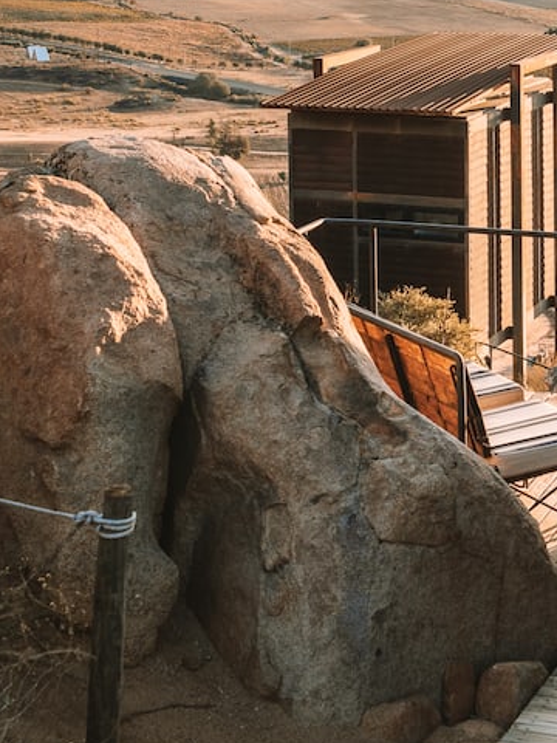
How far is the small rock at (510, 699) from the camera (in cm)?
693.2
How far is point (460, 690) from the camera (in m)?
6.92
